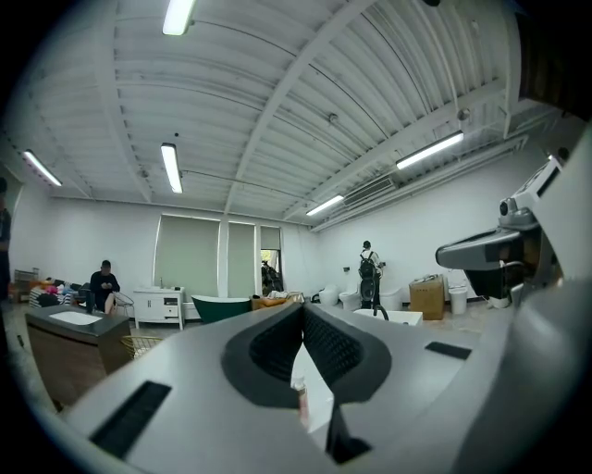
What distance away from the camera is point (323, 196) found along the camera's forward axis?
333.3 centimetres

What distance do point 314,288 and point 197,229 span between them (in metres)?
3.887

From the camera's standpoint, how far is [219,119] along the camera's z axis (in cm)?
124.8

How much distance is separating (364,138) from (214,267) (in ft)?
13.138

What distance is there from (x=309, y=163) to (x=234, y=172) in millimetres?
1326

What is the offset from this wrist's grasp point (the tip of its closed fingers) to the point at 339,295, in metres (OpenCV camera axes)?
(0.970, 1.367, 2.969)

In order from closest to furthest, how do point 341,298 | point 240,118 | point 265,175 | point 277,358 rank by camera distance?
point 277,358
point 240,118
point 265,175
point 341,298

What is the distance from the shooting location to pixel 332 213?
415.8 cm

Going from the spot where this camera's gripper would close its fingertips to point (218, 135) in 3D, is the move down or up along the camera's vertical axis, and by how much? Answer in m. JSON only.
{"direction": "up", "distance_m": 1.377}

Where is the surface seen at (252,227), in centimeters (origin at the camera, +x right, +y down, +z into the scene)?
(-131.2, -24.6, 390.3)

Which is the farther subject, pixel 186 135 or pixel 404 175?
pixel 404 175

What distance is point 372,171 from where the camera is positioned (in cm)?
243.2

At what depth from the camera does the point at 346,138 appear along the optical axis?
5.589 feet

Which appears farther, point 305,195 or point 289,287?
point 289,287

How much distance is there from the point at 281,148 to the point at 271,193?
128.3 cm

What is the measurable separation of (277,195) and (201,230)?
6.927ft

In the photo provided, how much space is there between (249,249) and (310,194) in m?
2.164

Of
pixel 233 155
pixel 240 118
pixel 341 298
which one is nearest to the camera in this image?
pixel 240 118

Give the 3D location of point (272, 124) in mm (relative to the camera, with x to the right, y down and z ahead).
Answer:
(-324, -1384, 1451)

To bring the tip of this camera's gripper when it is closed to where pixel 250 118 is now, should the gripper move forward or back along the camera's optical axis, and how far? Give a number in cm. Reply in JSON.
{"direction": "forward", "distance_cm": 122.1}

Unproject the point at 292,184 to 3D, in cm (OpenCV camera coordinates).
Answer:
(-11.9, -106.0, 278.8)

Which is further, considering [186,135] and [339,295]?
[339,295]

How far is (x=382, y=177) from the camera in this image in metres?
2.435

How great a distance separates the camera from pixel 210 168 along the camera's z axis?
6.647 ft

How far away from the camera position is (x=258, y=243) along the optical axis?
382.1 centimetres

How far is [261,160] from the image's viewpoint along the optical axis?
2058mm

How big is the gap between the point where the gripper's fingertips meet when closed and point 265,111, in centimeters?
176.5
